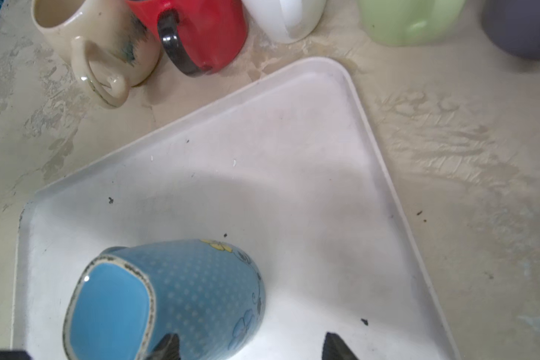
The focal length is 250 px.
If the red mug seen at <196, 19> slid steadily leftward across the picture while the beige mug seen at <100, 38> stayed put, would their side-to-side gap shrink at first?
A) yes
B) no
A) yes
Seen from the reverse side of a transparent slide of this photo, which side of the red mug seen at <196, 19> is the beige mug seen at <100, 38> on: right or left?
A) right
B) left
A) right
